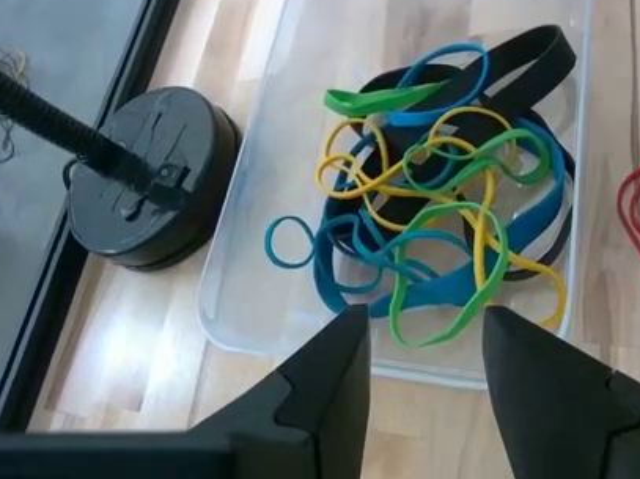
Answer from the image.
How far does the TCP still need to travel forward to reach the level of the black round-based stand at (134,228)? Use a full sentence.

Counting only the direction the gripper points, the black round-based stand at (134,228) is ahead of the jaw tips by 19.6 cm.

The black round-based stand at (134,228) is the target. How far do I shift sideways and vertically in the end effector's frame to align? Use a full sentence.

The alignment correction needed for the black round-based stand at (134,228) in the gripper's own frame is 16.2 cm left and 4.4 cm down.

